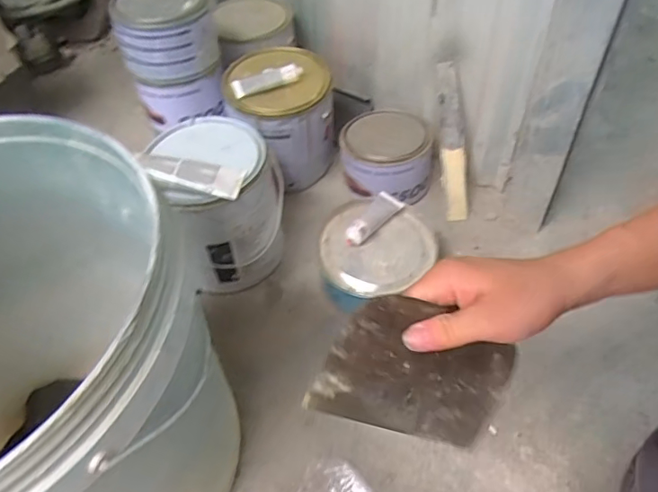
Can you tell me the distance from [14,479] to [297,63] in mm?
632

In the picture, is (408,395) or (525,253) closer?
(408,395)

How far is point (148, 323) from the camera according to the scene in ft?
0.96

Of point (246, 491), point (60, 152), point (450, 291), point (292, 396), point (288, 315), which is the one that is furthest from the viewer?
point (288, 315)

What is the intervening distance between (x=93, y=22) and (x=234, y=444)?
0.98 metres

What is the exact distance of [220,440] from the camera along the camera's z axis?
1.592 feet

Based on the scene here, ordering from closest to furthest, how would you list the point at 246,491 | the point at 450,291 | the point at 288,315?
the point at 450,291 → the point at 246,491 → the point at 288,315

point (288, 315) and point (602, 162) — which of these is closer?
point (288, 315)

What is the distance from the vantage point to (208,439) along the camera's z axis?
17.72 inches

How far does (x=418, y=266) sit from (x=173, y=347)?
0.40 meters

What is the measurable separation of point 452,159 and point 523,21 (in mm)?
196

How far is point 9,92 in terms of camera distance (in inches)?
34.62

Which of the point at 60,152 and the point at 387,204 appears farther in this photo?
the point at 387,204

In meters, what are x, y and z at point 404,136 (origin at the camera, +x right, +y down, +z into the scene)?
(0.111, -0.163, 0.777)

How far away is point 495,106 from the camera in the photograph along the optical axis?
0.75 metres

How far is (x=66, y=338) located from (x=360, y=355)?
0.39m

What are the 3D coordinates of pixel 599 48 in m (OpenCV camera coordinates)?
(0.275, -0.202, 0.535)

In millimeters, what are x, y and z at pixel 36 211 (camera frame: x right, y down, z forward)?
(-262, -31, 472)

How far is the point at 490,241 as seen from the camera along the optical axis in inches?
29.37

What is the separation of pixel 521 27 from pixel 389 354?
1.686ft

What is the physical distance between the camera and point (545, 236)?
0.74 meters

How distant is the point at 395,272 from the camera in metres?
0.65

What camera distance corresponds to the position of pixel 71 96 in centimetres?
100.3
